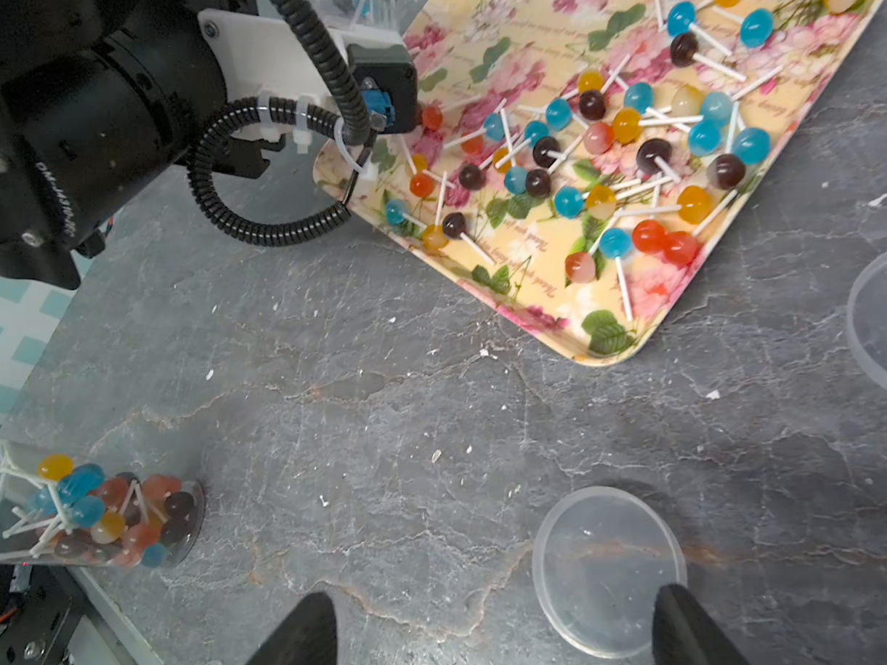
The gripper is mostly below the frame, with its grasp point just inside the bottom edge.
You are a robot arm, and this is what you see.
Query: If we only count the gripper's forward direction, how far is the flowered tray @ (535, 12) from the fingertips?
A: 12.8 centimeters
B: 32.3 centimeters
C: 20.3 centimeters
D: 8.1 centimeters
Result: B
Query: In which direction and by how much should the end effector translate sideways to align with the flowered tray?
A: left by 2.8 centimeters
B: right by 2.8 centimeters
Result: B
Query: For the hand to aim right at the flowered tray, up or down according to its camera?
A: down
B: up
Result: B
